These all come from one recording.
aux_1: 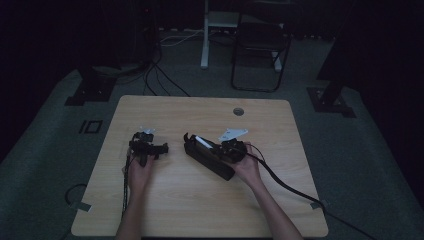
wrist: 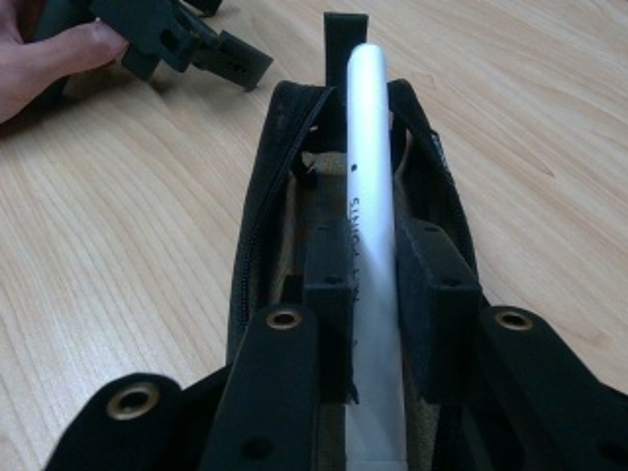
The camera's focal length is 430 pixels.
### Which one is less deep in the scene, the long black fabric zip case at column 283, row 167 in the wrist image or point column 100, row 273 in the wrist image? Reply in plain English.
Of the long black fabric zip case at column 283, row 167 in the wrist image and point column 100, row 273 in the wrist image, the lower depth value goes to the long black fabric zip case at column 283, row 167 in the wrist image.

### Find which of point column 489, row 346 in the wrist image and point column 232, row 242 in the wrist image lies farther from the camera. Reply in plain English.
Comparing point column 232, row 242 in the wrist image and point column 489, row 346 in the wrist image, the more distant object is point column 232, row 242 in the wrist image.

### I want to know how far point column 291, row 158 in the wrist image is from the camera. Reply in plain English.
The range from the camera to point column 291, row 158 in the wrist image is 14.7 centimeters.

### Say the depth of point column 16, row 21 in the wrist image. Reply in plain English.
From where the picture was taken, point column 16, row 21 in the wrist image is about 24.0 centimeters away.

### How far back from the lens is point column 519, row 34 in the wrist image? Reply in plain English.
The camera is separated from point column 519, row 34 in the wrist image by 30.2 centimeters.

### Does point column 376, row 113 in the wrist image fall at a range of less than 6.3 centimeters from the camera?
no

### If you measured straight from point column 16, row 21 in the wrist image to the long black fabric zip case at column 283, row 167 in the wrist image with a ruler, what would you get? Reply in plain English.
As the crow flies, point column 16, row 21 in the wrist image to the long black fabric zip case at column 283, row 167 in the wrist image is 20.5 centimeters.

